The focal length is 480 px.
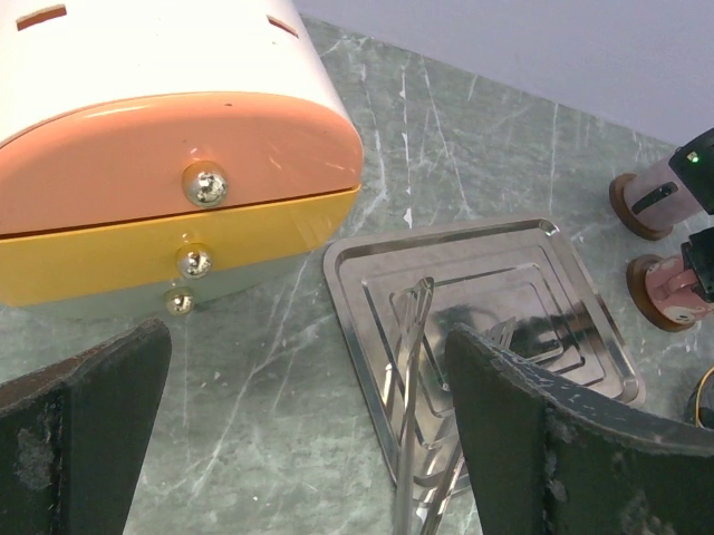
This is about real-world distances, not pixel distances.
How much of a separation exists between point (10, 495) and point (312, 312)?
15.35 inches

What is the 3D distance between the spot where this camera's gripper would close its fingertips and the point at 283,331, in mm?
299

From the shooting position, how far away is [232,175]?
246 millimetres

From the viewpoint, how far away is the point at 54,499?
82 millimetres

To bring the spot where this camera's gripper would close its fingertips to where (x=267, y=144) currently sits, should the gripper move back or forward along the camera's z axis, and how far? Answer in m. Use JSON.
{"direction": "forward", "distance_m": 0.089}

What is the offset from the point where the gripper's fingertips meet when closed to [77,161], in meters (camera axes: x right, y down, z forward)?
(-0.103, -0.064, 0.047)

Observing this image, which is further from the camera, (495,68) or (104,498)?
(495,68)

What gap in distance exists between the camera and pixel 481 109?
69.9 cm

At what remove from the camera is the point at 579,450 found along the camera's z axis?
0.073 m

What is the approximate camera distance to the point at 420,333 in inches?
19.21

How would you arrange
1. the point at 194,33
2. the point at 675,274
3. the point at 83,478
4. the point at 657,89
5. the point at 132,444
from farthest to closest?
the point at 657,89 > the point at 675,274 > the point at 194,33 > the point at 132,444 > the point at 83,478

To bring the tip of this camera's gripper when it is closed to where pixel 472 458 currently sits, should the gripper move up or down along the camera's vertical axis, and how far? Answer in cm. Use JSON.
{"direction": "down", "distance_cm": 3.0}

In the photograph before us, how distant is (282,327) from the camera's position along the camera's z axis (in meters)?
0.442

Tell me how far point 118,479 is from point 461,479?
1.299ft

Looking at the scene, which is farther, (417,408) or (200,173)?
(417,408)

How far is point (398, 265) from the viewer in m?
0.521

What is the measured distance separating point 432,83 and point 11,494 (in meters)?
0.697

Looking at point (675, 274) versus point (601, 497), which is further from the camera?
point (675, 274)

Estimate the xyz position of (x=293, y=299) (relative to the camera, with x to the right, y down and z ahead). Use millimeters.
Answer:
(-61, 30, 458)

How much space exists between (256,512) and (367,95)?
49.1 centimetres

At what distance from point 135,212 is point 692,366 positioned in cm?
69.2

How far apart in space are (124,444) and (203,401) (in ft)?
0.959

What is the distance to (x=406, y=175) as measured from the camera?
1.922 feet

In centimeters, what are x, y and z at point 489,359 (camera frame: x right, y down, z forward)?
(3.0, 2.1, 11.2)

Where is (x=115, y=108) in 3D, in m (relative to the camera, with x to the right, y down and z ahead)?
(-0.097, -0.064, 0.186)

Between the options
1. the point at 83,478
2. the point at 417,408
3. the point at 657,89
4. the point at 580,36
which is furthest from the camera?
the point at 657,89

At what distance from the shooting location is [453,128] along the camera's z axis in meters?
0.657
